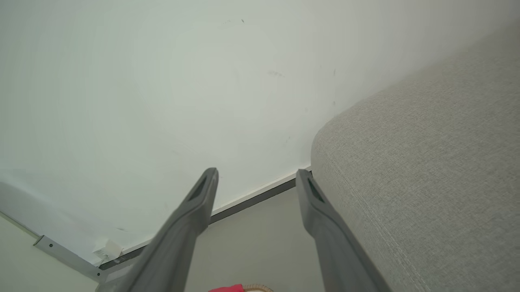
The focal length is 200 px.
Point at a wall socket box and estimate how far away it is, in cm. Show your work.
Position in the image: (107, 250)
Edge pixels: (96, 244), (117, 257)
Span in pixels = sqrt((117 - 96)^2 + (257 - 244)^2) = 25 px
True span: about 11.7 cm
Depth = focal length * true span / span in pixels = 200 * 11.7 / 25 = 93.6 cm
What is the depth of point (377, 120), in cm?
32.7
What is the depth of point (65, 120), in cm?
62.8
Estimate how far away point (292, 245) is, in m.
0.634
